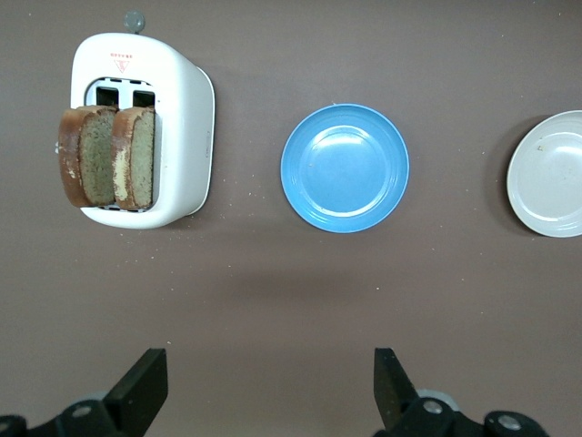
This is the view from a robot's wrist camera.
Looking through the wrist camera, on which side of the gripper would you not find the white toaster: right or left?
right
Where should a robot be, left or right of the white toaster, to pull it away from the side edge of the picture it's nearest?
right
